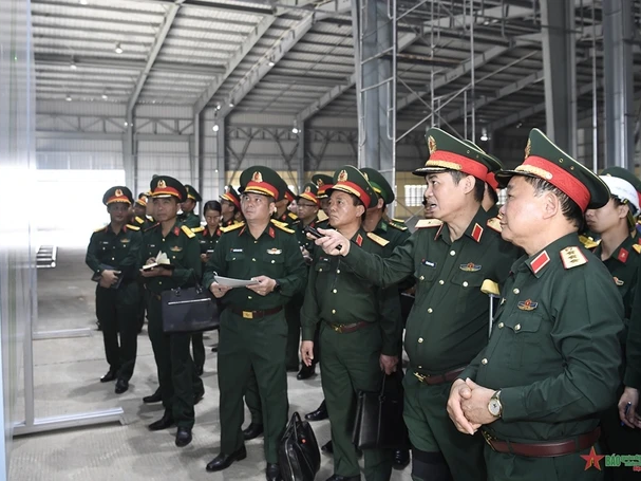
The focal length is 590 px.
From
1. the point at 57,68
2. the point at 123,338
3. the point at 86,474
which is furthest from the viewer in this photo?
the point at 57,68

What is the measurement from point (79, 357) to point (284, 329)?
406 centimetres

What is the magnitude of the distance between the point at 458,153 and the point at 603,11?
850 cm

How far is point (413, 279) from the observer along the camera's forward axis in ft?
11.4

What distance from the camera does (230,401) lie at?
362 cm

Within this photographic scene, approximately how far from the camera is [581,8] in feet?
38.4

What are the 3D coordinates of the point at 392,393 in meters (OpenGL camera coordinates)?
(0.38, -0.81, -3.09)

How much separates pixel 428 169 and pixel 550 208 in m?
0.76

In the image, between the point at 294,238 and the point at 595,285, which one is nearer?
the point at 595,285

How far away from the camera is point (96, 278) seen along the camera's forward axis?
5658 millimetres

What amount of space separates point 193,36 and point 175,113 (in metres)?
9.00

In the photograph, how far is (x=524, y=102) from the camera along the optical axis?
24.4m

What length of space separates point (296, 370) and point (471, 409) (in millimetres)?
4282

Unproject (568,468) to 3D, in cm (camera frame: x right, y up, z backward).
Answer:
(75, -69, -178)

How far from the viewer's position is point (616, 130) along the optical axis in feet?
30.4

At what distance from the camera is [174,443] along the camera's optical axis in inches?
163

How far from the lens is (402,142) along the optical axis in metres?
26.9

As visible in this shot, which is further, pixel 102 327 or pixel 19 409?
pixel 102 327

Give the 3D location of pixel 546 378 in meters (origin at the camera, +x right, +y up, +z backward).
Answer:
(0.66, -0.40, -1.72)

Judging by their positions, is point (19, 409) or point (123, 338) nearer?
point (19, 409)

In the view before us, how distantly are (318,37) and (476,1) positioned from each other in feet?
15.0

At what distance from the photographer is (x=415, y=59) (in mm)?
9933

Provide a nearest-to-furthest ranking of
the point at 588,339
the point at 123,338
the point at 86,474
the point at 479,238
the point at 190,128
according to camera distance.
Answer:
the point at 588,339, the point at 479,238, the point at 86,474, the point at 123,338, the point at 190,128
